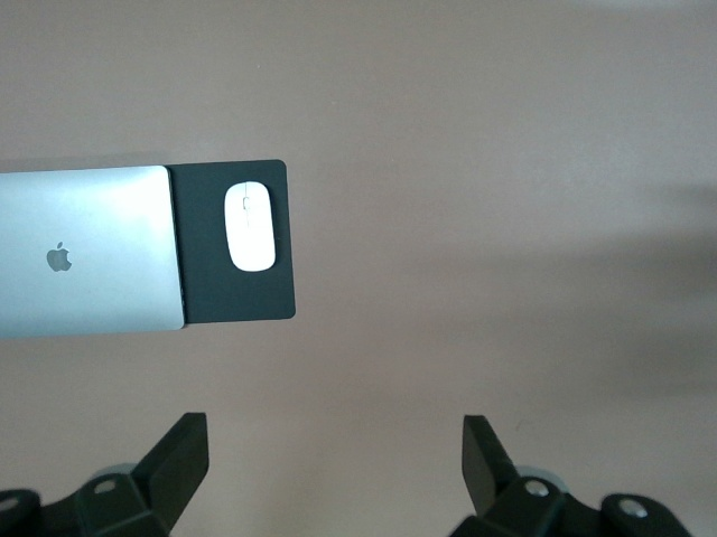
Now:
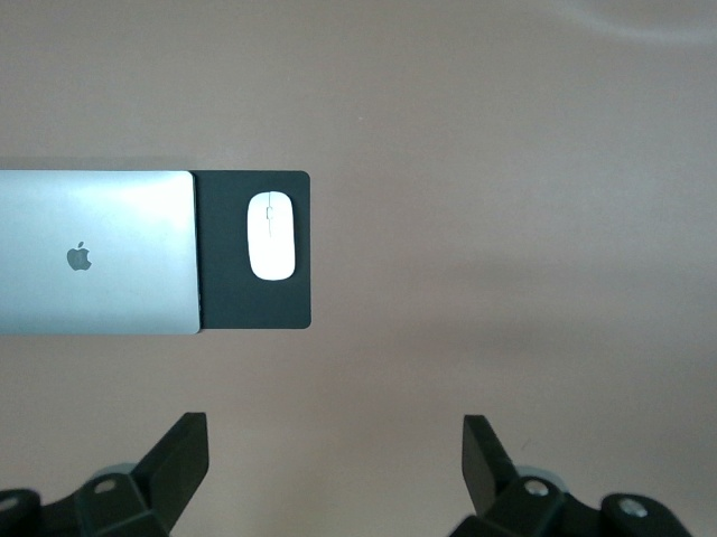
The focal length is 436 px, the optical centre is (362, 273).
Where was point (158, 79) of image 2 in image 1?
[127, 75]
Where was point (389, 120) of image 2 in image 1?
[362, 103]
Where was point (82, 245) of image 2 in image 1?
[61, 246]
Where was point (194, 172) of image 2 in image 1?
[169, 167]
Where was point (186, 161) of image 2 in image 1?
[161, 156]
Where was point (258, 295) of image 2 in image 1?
[241, 287]
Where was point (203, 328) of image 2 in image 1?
[187, 323]
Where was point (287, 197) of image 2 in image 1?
[264, 186]
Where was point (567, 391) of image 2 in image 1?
[559, 369]
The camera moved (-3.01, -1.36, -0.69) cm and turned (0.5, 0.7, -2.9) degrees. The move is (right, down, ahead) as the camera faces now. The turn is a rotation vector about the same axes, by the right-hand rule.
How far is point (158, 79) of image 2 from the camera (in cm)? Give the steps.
Same point in image 1: (127, 75)
Lens distortion: small
Without the rotation = (127, 75) rotated by (-0.5, -0.7, 2.9) degrees = (131, 67)
Shift in x = 131 - 158 = -27 px
Pixels from centre = 131 - 362 = -231 px
Depth = (focal length × move right - pixels from centre × move ahead) / shift = (436 × (-3.01) - (-231) × (-0.69)) / (-27) = (-1312.36 - 159.39) / (-27) = -1471.75 / (-27) = 54.5 cm
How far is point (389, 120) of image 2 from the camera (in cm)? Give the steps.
Same point in image 1: (362, 103)
Lens distortion: small
Without the rotation = (362, 103) rotated by (-0.5, -0.7, 2.9) degrees = (365, 107)
Shift in x = 365 - 389 = -24 px
Pixels from centre = 365 - 362 = 3 px
Depth = (focal length × move right - pixels from centre × move ahead) / shift = (436 × (-3.01) - 3 × (-0.69)) / (-24) = (-1312.36 - (-2.07)) / (-24) = -1310.29 / (-24) = 54.6 cm
